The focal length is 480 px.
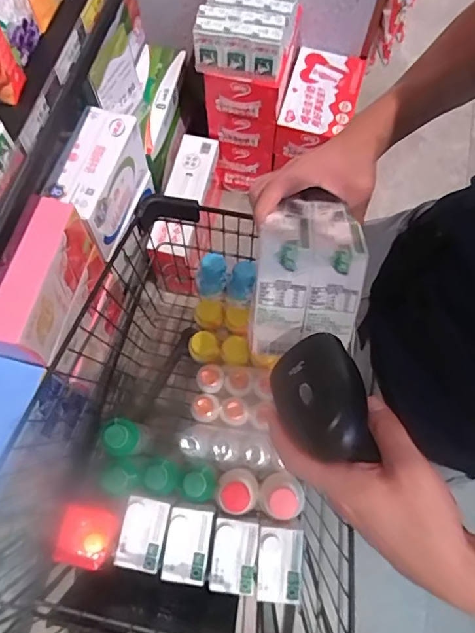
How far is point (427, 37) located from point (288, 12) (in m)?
1.399

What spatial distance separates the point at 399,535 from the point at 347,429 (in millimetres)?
68

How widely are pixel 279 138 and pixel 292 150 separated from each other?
2.40 inches

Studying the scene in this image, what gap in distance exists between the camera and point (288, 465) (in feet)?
1.117

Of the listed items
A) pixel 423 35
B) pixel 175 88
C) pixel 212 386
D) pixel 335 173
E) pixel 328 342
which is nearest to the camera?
pixel 328 342

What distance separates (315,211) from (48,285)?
0.566 m

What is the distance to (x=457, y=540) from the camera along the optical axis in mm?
283

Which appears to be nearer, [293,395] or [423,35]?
[293,395]

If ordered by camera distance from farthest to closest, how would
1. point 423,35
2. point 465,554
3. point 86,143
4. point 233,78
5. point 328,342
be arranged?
point 423,35
point 233,78
point 86,143
point 328,342
point 465,554

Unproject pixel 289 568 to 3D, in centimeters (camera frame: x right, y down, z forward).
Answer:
(7.1, 34.5, 65.8)

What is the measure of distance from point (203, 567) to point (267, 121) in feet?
3.447

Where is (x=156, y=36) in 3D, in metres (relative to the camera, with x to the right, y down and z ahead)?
(-0.226, -0.777, 1.346)

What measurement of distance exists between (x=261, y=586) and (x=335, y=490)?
42.9 centimetres

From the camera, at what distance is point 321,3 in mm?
1220

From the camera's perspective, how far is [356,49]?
4.264 ft

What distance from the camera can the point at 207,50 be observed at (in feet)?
3.637

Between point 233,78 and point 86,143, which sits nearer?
point 86,143

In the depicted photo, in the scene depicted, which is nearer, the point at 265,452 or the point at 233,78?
the point at 265,452

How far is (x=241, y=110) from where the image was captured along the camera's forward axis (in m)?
1.239

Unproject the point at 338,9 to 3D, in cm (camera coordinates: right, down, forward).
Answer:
(25.4, -77.1, 122.2)

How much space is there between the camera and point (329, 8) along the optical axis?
1.225 m

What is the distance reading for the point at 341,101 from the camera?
1299 millimetres

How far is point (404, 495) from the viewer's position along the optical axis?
0.293m
